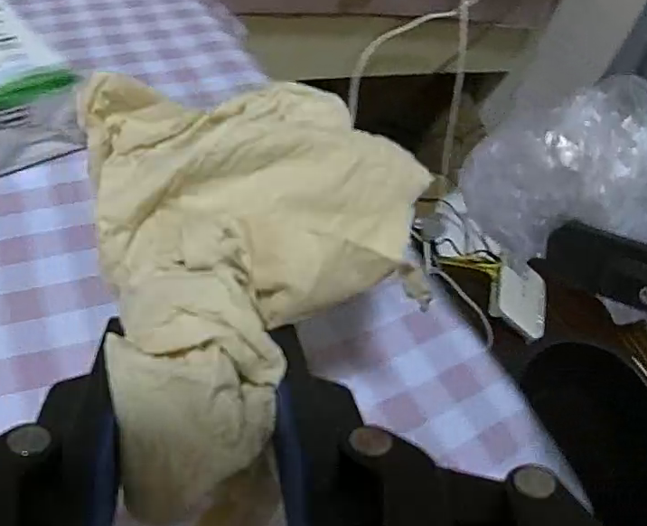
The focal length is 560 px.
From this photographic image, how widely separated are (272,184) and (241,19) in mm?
518

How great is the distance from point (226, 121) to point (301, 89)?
0.03 meters

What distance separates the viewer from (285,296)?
0.11 m

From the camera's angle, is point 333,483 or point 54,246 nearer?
point 333,483

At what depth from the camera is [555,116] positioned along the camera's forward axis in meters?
0.15

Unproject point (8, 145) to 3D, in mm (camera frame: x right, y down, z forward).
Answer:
(-139, -51, 213)

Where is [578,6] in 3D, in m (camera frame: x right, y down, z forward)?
(0.472, -0.418, 0.823)

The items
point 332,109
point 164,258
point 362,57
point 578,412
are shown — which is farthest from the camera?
point 362,57

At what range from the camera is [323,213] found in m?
0.12

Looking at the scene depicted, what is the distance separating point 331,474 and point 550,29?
3.319ft

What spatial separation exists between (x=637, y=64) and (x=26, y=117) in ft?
2.37

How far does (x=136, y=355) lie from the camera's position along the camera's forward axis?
0.09 meters

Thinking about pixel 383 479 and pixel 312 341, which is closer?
pixel 383 479

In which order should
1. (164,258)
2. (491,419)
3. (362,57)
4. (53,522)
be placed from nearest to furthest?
1. (53,522)
2. (164,258)
3. (491,419)
4. (362,57)

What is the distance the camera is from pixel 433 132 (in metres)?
1.00

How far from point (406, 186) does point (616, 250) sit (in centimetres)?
6.6

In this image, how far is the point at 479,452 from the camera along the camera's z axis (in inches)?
7.57

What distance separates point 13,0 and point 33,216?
246 millimetres

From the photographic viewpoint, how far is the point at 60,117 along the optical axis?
0.22 metres

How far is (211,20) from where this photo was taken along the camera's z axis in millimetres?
373

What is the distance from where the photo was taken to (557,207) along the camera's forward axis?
15.3 cm

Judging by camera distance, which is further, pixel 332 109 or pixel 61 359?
pixel 61 359

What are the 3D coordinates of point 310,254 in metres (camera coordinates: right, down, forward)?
(-0.003, -0.002, 0.116)
